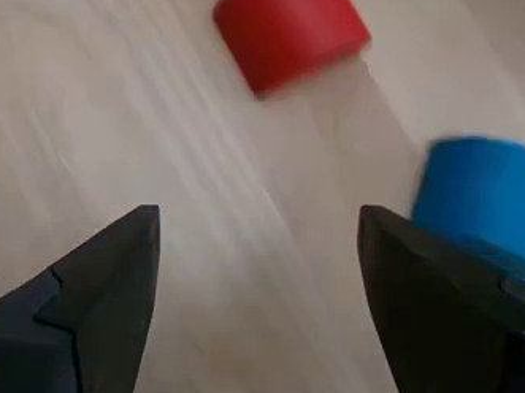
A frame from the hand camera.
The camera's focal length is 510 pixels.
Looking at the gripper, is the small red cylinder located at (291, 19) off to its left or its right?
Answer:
right
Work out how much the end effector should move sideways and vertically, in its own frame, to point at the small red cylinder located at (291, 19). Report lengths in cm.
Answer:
1.1 cm to the right and 3.7 cm up
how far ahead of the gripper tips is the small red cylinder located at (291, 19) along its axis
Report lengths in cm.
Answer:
around 4.0 cm
